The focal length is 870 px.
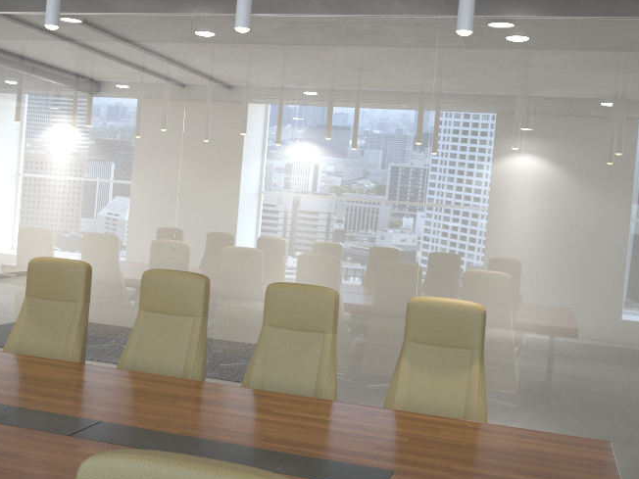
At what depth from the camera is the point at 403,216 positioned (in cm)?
660

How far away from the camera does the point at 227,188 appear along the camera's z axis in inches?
274

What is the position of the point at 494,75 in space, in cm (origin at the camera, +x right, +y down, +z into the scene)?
(128, -120, 642)

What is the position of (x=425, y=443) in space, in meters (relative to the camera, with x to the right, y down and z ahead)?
(0.44, 0.86, 3.70)

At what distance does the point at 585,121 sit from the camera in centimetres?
626

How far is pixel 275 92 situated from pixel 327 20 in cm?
69

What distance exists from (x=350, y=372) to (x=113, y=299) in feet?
6.88

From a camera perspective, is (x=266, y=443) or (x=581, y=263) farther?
(x=581, y=263)

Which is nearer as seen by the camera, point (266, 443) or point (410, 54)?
point (266, 443)

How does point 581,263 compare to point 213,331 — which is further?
point 213,331

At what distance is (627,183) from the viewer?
620 cm

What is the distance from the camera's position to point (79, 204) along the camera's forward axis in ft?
23.9

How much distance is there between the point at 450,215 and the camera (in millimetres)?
6512

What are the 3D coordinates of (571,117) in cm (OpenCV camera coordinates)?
(179, -87, 629)

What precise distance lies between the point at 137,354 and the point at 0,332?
2.92 m

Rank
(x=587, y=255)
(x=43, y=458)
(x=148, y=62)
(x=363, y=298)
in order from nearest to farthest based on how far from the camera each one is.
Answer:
(x=43, y=458) < (x=587, y=255) < (x=363, y=298) < (x=148, y=62)

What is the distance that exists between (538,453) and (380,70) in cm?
367

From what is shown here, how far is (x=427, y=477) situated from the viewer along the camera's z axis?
3.22 metres

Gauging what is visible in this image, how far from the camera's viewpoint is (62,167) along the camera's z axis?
24.1ft

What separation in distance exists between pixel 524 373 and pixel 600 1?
2695mm

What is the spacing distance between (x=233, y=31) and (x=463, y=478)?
4.63 m

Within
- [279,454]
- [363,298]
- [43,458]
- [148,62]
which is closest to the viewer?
[43,458]

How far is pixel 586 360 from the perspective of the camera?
628 centimetres
